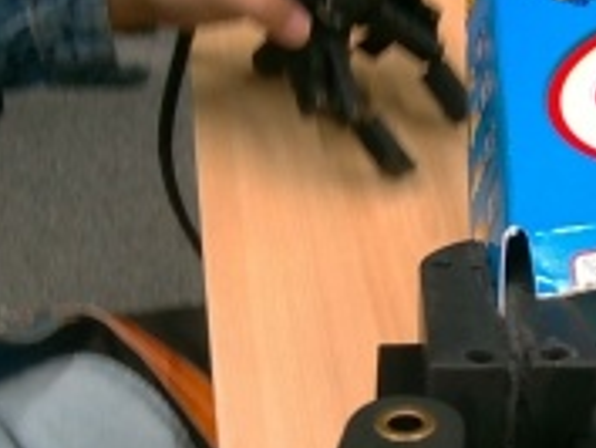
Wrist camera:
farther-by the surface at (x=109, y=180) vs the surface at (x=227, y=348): 103 cm
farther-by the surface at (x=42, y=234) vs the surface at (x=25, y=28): 88 cm
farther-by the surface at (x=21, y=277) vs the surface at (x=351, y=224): 84 cm
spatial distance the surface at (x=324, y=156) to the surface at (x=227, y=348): 14 cm
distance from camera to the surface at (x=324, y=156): 45 cm
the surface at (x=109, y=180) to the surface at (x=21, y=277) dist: 24 cm
